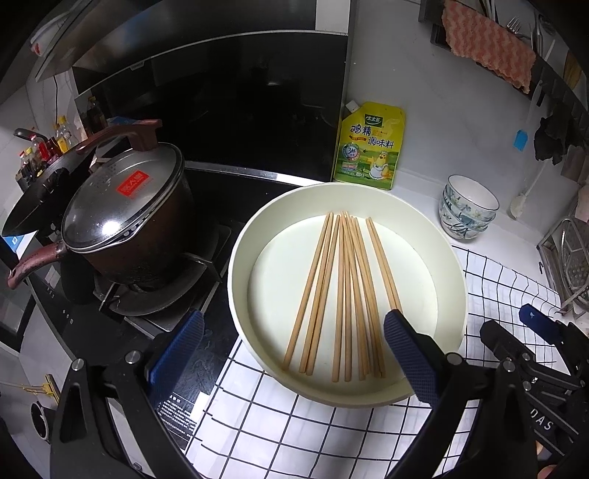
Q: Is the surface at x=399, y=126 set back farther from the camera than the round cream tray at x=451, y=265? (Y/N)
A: Y
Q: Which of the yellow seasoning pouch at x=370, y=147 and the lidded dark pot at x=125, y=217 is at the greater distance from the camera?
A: The yellow seasoning pouch is the more distant one.
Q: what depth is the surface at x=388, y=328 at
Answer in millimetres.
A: About 102 millimetres from the camera.
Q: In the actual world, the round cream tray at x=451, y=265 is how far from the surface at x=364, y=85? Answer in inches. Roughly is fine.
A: Estimated: 13 inches.
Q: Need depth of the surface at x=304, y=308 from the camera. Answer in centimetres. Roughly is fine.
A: Looks like 26 centimetres.
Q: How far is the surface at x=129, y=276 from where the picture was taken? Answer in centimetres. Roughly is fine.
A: Roughly 21 centimetres from the viewpoint.
